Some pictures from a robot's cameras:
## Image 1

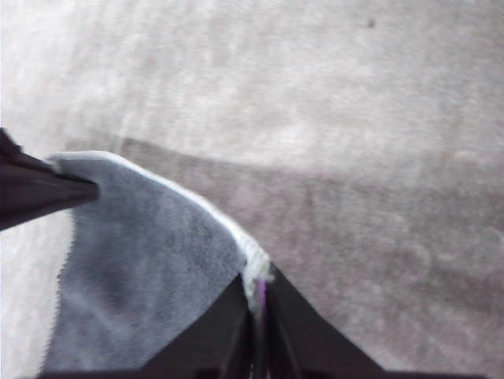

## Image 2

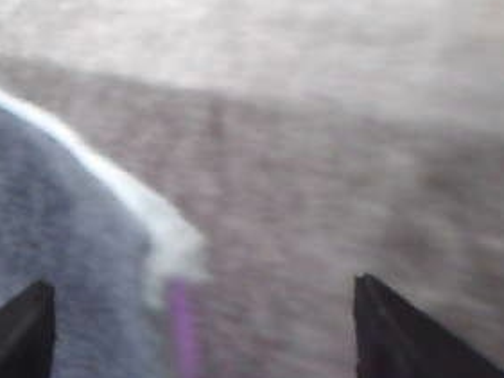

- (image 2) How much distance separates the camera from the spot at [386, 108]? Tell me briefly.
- I'd say 13.6cm.
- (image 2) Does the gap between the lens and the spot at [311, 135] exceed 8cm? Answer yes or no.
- Yes.
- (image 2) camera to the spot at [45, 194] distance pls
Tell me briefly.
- It's 18.3cm away.
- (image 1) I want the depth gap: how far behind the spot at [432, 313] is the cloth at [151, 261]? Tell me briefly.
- Around 9.6cm deeper.
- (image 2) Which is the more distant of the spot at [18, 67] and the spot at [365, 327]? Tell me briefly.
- Farther: the spot at [18, 67]
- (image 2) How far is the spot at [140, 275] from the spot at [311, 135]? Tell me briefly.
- Approximately 4.7cm.
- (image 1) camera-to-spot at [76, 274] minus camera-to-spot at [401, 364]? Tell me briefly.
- Close to 13.5cm.
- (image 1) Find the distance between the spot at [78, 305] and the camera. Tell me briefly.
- It's about 25.5cm away.
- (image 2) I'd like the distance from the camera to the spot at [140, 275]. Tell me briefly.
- The camera is 16.5cm from the spot at [140, 275].
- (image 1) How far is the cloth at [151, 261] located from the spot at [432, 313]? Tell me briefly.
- My estimate is 15.8cm.
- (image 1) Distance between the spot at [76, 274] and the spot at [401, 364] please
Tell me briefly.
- Approximately 22.8cm.
